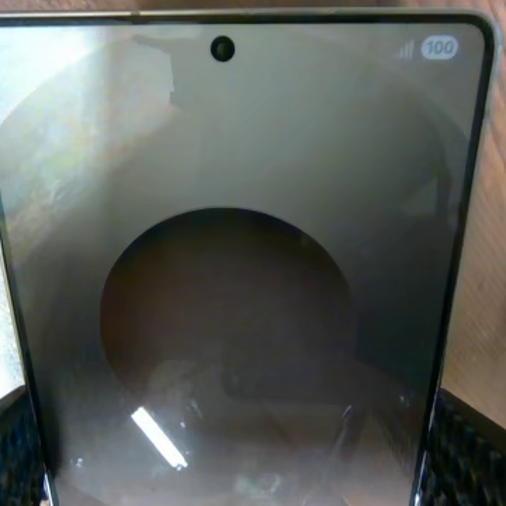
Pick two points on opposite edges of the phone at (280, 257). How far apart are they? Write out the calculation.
Physical size ≈ 8.0 cm
Opposite edges: (3, 261), (458, 256)
Size in pixels = √((458 − 3)² + (261 − 256)²) = 455 px
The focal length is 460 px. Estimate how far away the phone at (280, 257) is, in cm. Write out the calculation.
Depth = focal length × physical size ÷ size in pixels = 460 × 8.0 ÷ 455 = 8.1 cm
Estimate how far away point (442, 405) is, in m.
0.091
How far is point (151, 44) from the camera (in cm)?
6.9
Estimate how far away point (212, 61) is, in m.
0.069
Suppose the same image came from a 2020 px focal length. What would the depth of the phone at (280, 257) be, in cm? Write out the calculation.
Depth = focal length × physical size ÷ size in pixels = 2020 × 8.0 ÷ 455 = 35.5 cm
